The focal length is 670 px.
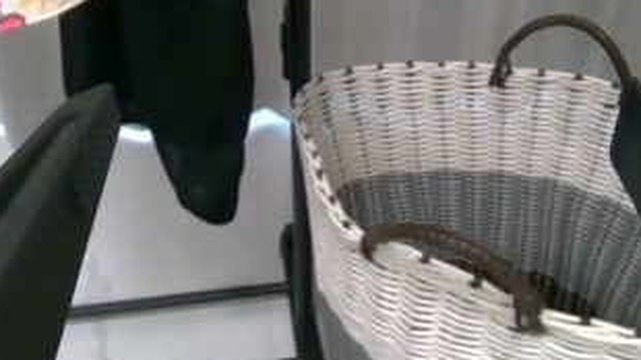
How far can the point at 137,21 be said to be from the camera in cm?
65.9

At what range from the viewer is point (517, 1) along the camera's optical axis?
1.308 m

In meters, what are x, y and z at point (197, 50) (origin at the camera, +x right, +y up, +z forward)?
(-0.117, 0.123, 0.628)

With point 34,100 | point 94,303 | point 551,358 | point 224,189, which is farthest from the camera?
point 34,100

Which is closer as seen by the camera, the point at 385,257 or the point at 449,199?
the point at 385,257

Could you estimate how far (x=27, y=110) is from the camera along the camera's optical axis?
1349 millimetres

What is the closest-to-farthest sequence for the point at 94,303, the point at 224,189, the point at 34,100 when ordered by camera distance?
the point at 224,189
the point at 94,303
the point at 34,100

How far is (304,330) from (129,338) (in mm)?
259

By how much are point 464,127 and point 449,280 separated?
1.093 ft

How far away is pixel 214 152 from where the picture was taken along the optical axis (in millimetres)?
713

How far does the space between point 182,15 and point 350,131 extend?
267 mm

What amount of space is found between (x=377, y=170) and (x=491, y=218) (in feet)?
0.501

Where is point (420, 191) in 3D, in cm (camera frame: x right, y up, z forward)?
(12.4, -1.2, 84.5)

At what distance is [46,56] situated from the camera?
131.2cm

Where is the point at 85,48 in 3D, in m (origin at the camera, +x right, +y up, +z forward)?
(-0.264, 0.148, 0.742)

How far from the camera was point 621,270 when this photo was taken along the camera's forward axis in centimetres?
76.8

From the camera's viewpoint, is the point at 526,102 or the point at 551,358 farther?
the point at 526,102

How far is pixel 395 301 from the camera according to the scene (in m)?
0.546

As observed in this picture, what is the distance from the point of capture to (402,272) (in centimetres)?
52.6

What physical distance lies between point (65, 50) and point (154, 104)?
0.457ft

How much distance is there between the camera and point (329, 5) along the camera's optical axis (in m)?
1.276

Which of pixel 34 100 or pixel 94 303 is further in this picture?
pixel 34 100

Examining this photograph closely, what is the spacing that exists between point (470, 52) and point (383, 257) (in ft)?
3.056
